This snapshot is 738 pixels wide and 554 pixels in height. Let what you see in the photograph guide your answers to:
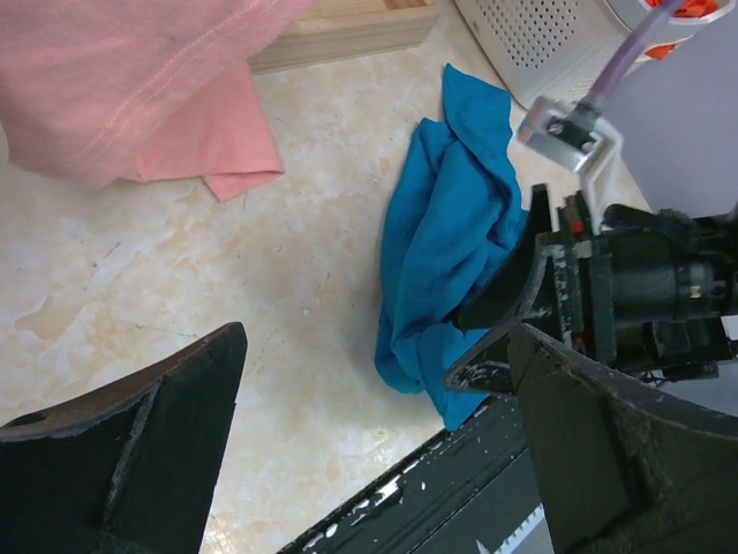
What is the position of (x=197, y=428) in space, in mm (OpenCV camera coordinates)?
(-44, 38, 112)

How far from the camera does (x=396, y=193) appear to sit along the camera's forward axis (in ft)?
1.631

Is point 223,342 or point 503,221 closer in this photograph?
point 223,342

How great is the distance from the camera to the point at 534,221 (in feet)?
1.007

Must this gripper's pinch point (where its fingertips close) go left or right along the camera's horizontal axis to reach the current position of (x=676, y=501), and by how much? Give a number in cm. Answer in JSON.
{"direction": "right", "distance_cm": 4.3}

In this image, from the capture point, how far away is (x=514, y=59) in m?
0.605

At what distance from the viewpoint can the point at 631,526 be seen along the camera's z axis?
77 millimetres

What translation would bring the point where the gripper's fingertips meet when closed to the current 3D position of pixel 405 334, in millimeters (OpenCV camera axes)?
(24, 28, 225)

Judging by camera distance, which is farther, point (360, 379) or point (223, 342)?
point (360, 379)

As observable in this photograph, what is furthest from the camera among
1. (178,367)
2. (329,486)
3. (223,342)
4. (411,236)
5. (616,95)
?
(616,95)

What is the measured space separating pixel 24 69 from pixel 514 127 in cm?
57.8

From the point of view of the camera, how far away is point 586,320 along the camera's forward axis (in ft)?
0.834

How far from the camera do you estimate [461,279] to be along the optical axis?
0.420m

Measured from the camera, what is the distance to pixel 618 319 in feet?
0.839

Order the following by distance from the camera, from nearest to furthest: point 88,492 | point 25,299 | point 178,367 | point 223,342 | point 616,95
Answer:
point 88,492, point 178,367, point 223,342, point 25,299, point 616,95

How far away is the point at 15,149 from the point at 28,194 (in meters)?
0.196

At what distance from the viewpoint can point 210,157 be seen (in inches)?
16.07

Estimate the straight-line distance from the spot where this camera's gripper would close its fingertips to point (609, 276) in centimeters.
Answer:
15.4

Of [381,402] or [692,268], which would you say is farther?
[381,402]

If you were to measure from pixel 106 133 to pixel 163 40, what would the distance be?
5.0cm

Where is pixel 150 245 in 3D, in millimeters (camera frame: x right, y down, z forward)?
(-192, -28, 383)

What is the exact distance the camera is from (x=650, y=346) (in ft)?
1.600

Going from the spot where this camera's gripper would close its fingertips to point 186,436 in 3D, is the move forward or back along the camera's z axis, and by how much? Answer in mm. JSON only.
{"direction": "back", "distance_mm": 44}

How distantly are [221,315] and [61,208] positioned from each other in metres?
0.153

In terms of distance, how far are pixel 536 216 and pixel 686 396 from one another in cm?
48.9

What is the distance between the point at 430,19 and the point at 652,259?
0.440m

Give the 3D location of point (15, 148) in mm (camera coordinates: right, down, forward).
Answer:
(-159, -57, 197)
